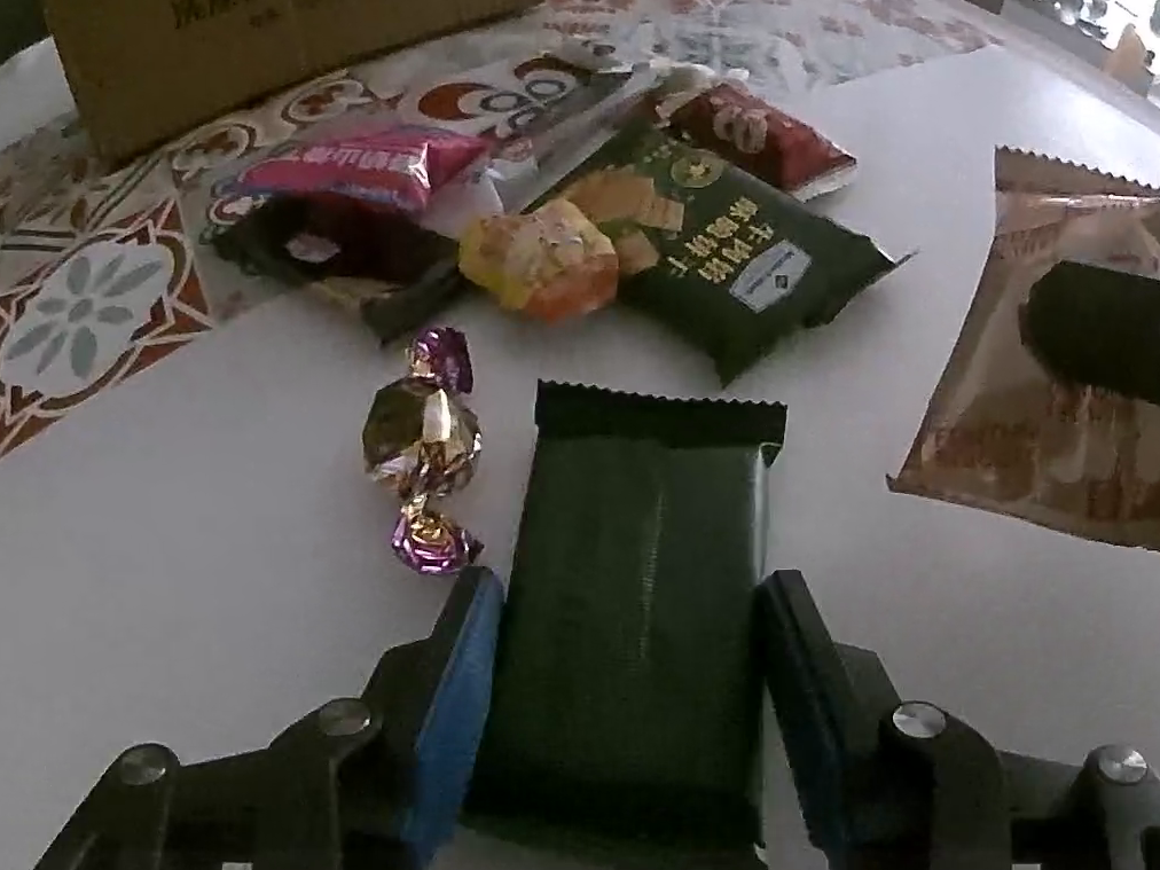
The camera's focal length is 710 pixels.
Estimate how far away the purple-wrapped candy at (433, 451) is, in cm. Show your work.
Physical span ≈ 2.3 cm
Endpoints: (364, 461), (481, 445)
Span in the image = √((481 - 364)² + (461 - 445)²) = 118 px
Distance = focal length · physical span / span in the image = 710 · 2.3 / 118 = 13.8 cm
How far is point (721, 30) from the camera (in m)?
0.306
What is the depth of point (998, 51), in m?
0.330
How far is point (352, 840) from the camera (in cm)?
6.2
